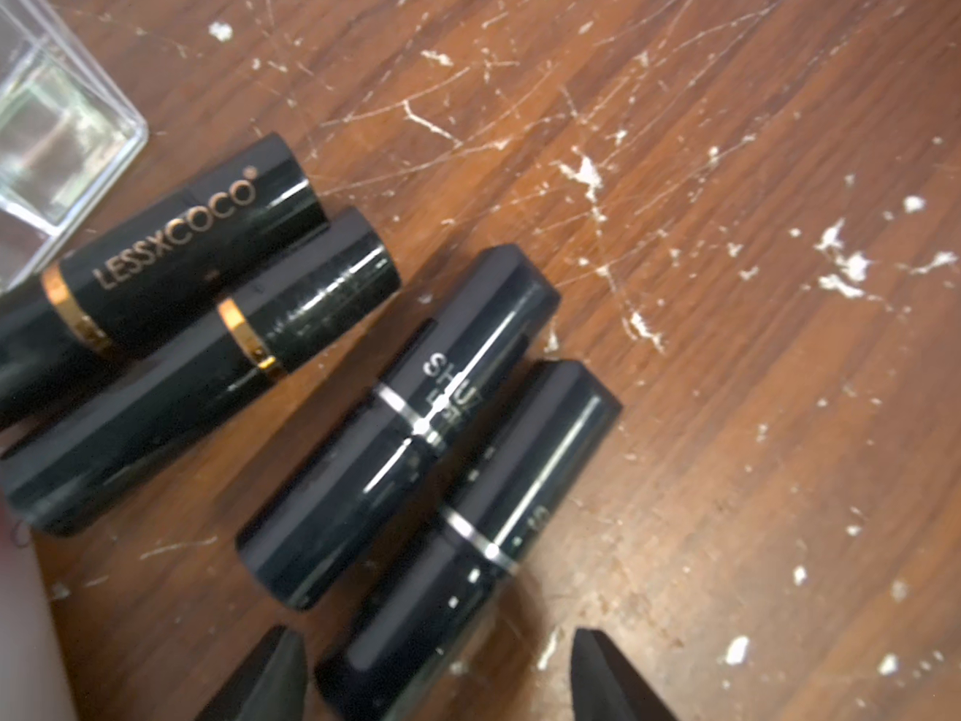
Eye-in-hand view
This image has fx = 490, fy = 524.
Operator: How wide does the hand have to open to take the black lipstick at pixel x=311, y=529 in millimeters?
Robot: around 18 mm
Operator: Report the longest visible dimension of the black lipstick at pixel x=311, y=529. In millimeters, please.
Robot: around 76 mm
